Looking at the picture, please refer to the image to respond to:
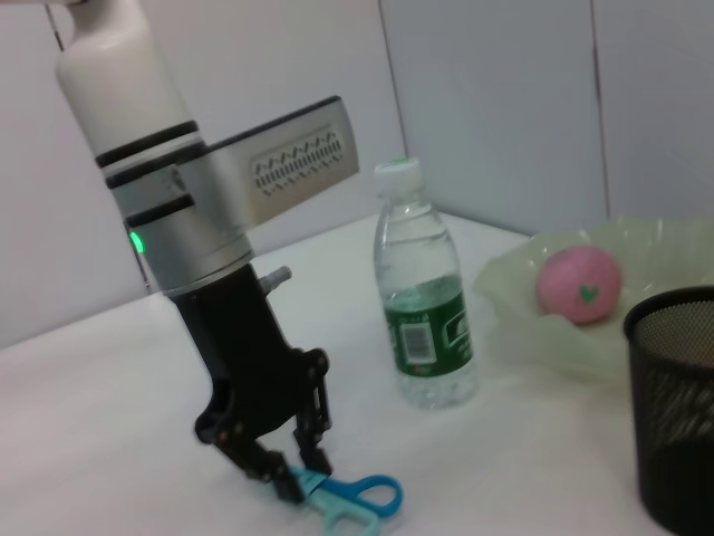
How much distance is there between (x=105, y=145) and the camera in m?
0.336

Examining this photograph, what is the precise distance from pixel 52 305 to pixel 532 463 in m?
0.641

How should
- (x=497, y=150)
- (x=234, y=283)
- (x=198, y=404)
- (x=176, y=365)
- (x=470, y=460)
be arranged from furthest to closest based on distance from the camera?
(x=497, y=150) → (x=176, y=365) → (x=198, y=404) → (x=470, y=460) → (x=234, y=283)

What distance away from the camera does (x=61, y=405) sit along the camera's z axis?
0.632 m

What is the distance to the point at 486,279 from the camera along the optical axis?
565 millimetres

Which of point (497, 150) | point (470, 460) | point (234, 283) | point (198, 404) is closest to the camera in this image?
point (234, 283)

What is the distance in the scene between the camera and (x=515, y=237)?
0.803 metres

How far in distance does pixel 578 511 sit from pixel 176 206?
270 millimetres

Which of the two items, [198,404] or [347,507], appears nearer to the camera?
[347,507]

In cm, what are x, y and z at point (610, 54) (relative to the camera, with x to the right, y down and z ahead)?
(21.4, -18.7, 59.3)

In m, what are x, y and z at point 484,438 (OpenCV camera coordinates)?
(0.080, 0.112, 0.451)

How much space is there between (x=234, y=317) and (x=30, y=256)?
1.817 feet

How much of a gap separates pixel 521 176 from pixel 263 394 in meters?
0.489

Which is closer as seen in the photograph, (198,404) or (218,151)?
(218,151)

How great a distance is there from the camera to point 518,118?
74.2 cm

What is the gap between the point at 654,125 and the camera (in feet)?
1.893

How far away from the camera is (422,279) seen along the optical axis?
0.459 metres

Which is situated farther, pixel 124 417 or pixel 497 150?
pixel 497 150

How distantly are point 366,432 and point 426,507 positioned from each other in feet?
0.311

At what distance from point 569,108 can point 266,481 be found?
463mm

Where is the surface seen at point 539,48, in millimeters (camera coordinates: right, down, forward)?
(173, -218, 673)

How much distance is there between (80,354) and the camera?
0.738 m

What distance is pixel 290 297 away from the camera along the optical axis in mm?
769
